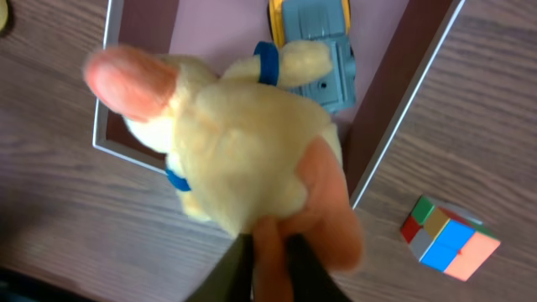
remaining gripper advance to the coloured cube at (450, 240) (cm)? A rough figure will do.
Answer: 11 cm forward.
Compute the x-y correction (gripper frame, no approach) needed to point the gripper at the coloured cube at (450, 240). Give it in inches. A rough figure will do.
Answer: Move the gripper 6 in right and 4 in down.
